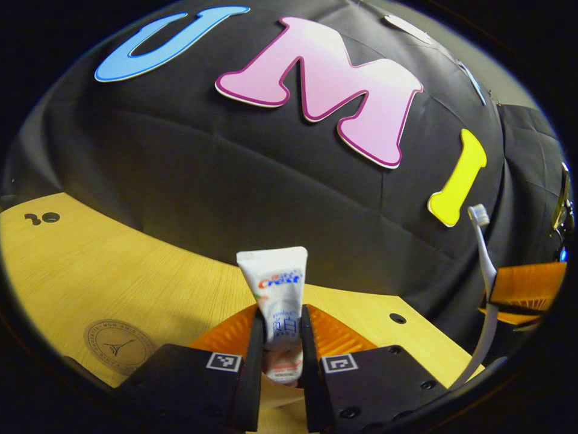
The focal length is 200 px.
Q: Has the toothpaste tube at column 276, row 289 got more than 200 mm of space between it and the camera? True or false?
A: False.
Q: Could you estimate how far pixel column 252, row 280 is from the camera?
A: 102 mm from the camera.
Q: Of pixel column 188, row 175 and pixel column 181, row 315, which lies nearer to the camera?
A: Pixel column 181, row 315 is closest.
